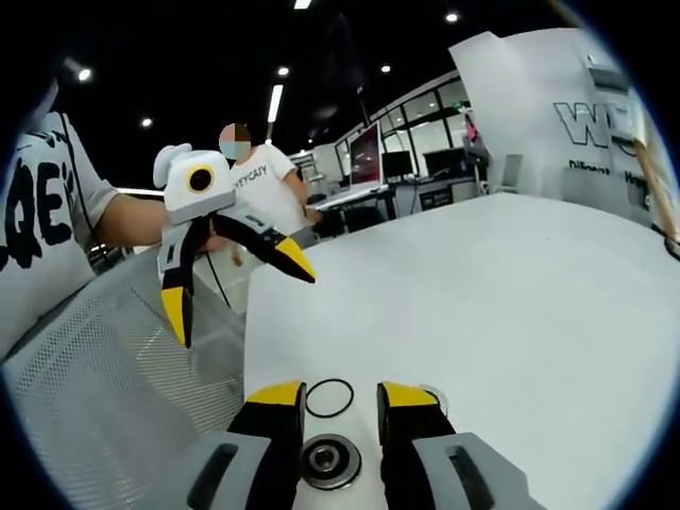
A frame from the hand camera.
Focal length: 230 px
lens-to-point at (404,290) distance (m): 0.31
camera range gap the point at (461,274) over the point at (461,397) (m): 0.17
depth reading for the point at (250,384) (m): 0.20
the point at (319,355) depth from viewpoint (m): 0.23
